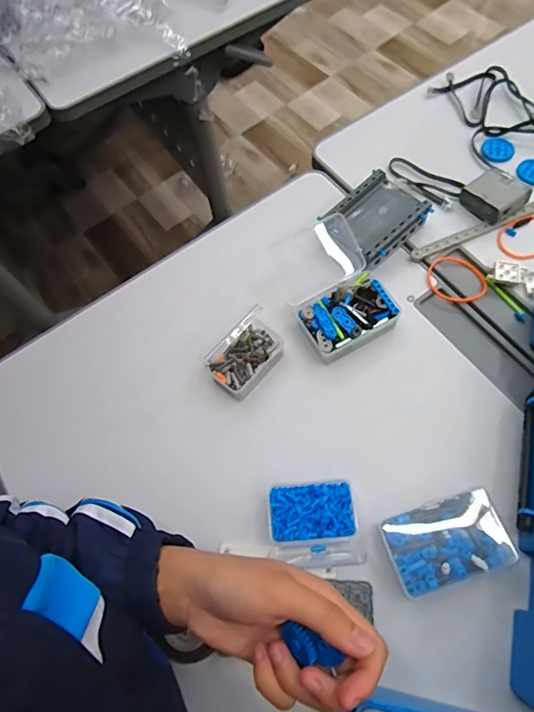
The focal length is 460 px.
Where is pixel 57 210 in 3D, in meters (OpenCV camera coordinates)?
(-0.659, -0.457, 1.454)

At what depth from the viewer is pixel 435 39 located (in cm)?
162.0

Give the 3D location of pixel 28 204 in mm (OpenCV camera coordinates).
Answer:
(-726, -462, 1412)

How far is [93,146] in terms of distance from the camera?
4.664 ft

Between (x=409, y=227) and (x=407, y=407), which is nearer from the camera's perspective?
(x=407, y=407)

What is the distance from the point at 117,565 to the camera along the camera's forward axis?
0.319m

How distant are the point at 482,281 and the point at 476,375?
11.3 centimetres

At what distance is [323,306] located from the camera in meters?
0.470

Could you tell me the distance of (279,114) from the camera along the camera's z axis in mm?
1529

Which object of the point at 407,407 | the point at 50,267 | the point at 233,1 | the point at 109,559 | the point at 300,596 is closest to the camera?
the point at 300,596

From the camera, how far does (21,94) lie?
2.223 ft

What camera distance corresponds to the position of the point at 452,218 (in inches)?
20.77

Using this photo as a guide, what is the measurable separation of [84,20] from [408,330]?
69.7cm

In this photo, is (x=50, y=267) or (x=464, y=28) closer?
(x=50, y=267)

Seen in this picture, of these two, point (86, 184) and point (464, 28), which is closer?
point (86, 184)

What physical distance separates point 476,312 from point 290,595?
36.0 centimetres

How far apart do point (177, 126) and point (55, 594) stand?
3.558 feet

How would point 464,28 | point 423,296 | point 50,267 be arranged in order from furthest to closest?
point 464,28, point 50,267, point 423,296

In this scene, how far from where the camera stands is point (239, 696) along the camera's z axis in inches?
14.23

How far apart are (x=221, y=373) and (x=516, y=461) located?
28.6 cm

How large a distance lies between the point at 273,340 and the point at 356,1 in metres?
1.816

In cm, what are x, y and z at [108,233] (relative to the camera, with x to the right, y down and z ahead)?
(-46.8, -36.2, 136.3)

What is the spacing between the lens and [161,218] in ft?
4.780
